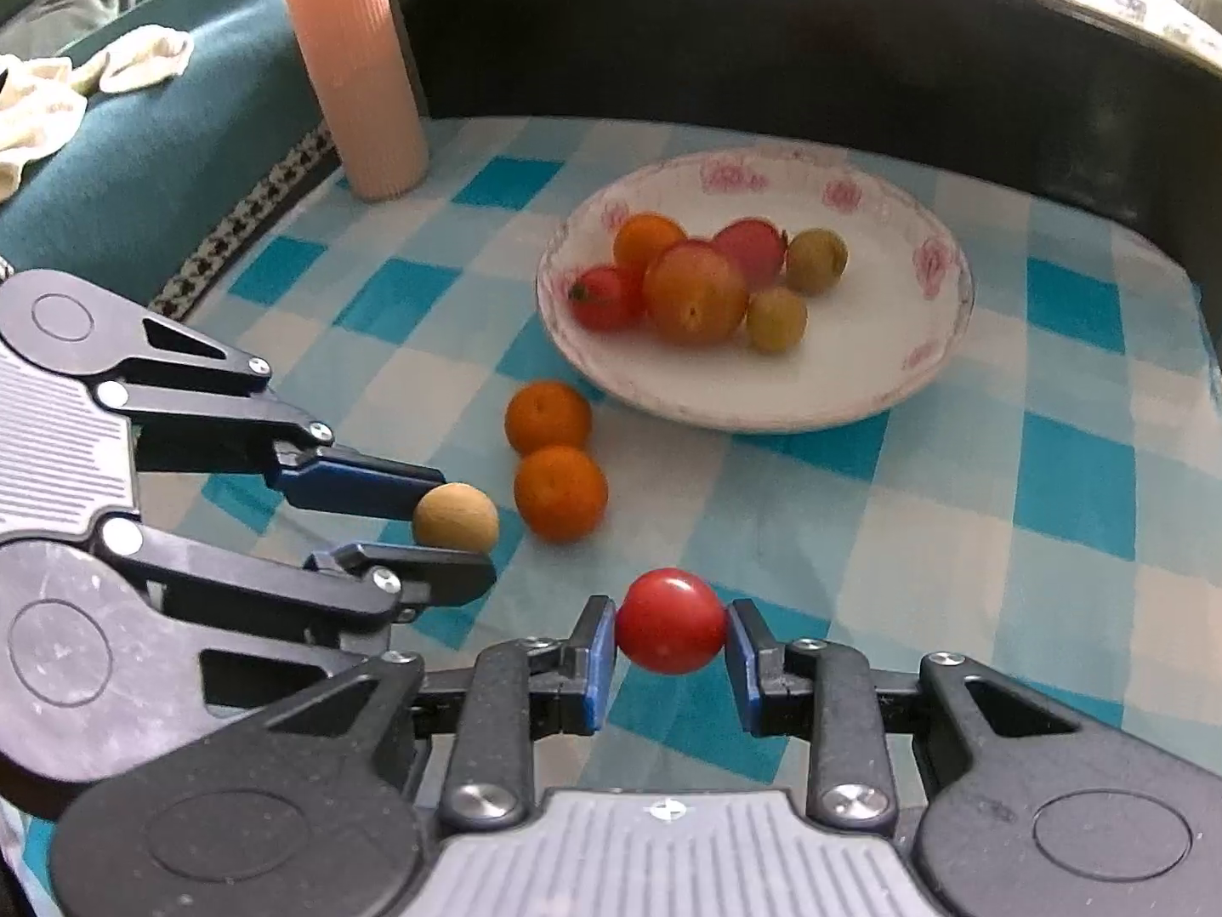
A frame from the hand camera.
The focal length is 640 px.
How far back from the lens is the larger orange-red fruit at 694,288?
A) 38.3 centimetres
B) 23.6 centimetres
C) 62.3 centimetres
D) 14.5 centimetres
B)
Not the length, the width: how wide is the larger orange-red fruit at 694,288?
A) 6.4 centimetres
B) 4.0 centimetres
B)
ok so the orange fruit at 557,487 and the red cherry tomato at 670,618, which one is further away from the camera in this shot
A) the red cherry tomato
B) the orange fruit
B)
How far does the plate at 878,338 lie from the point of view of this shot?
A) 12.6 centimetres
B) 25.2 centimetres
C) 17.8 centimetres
B)
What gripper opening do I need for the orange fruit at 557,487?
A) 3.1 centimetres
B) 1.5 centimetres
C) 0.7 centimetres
A)
